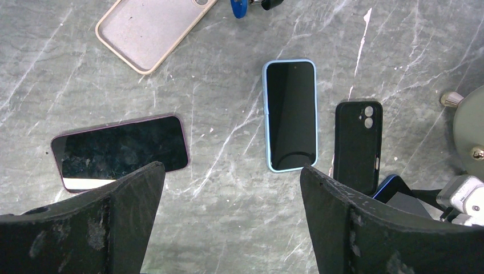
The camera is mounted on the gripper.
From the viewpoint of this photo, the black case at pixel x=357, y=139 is 37.8 cm away.
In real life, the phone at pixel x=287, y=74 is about 15.1 cm long.
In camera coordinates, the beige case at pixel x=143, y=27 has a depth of 28.7 cm.
